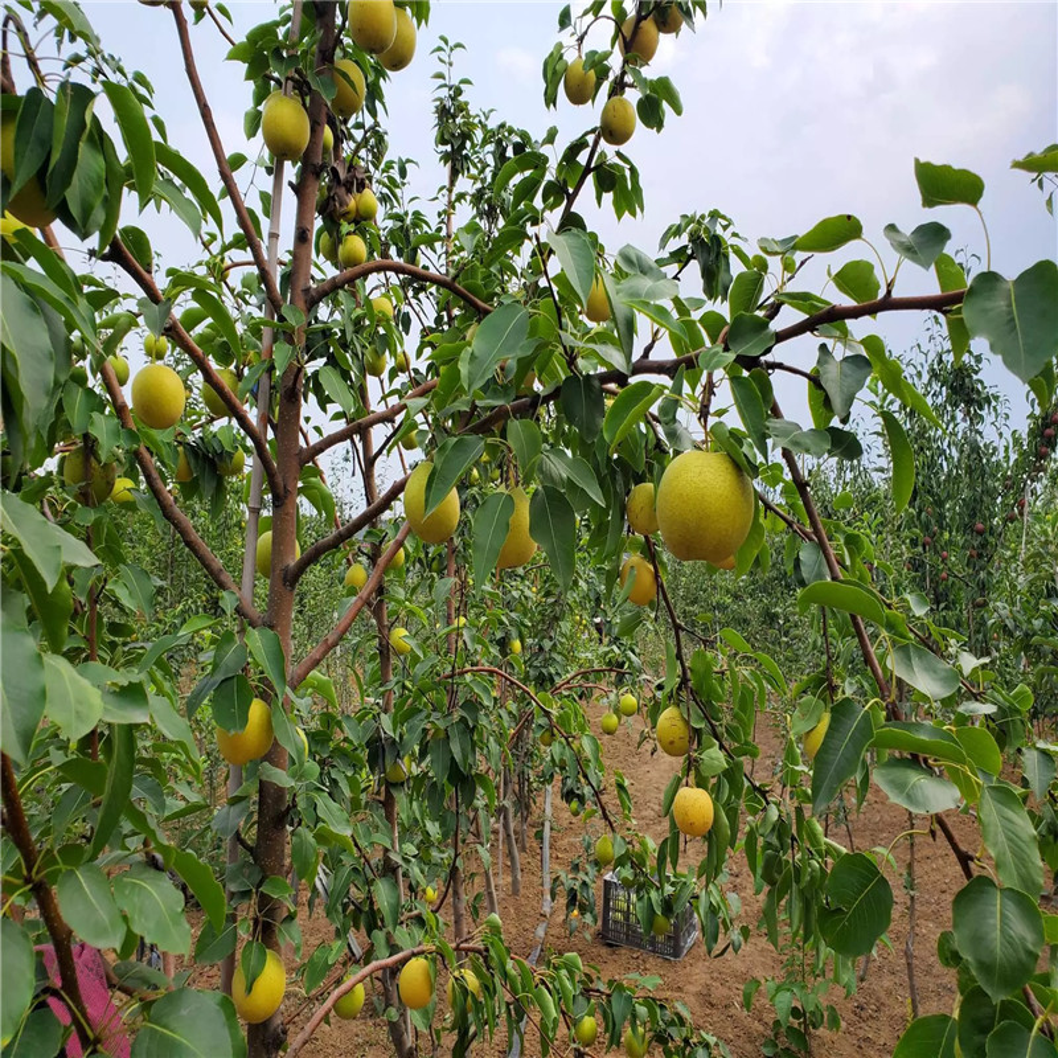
| deeper of the green leaf at pixel column 134, row 136 and the black plastic crate | the black plastic crate |
| measured depth of the yellow pear at pixel column 704, row 507 | 91.5 centimetres |
| depth excess of the spot at pixel column 612, row 122 over the broad green leaf at pixel column 997, row 935 | 57.5 centimetres |
| depth of the spot at pixel column 987, row 548 | 518.0 centimetres |
| camera-to-spot at pixel column 50, row 128 distance | 78.1 centimetres |
